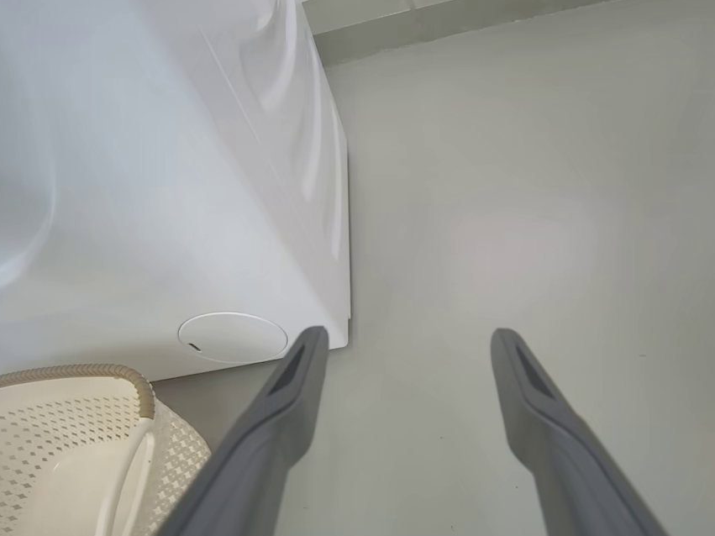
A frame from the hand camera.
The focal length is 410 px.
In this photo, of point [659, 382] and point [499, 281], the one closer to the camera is point [659, 382].
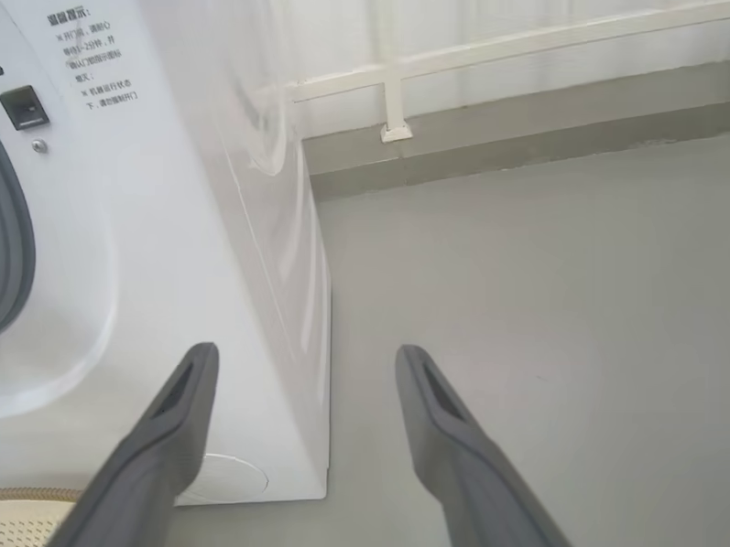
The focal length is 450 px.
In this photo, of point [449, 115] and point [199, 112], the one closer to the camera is point [199, 112].
